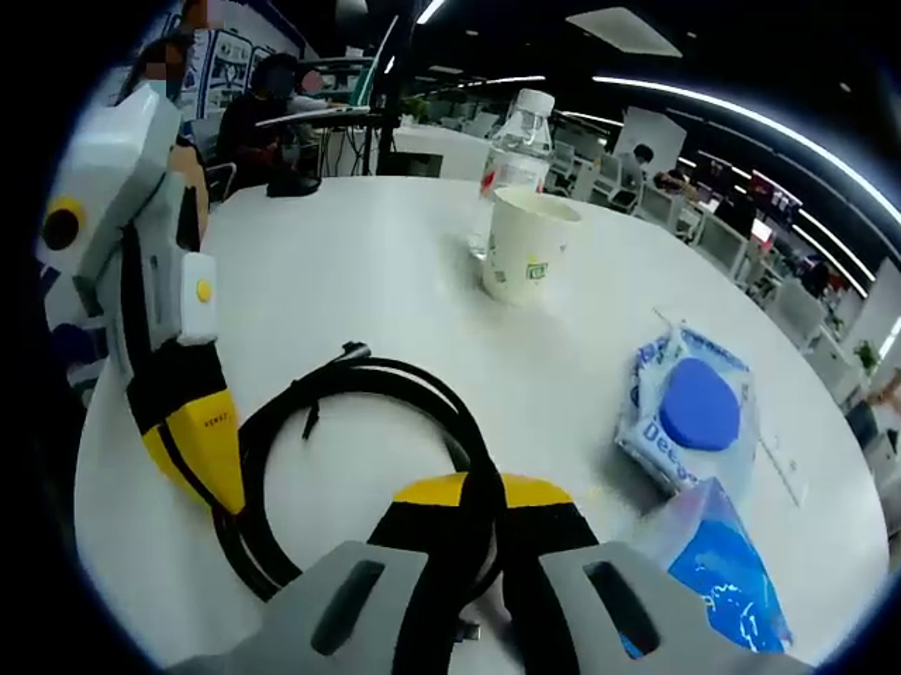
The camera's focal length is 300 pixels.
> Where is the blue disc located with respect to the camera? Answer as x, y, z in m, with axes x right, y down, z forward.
(0.165, 0.051, 0.180)
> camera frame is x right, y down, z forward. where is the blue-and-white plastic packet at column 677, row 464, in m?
(0.110, 0.069, 0.131)
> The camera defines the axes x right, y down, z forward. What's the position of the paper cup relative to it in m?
(0.036, -0.083, 0.198)
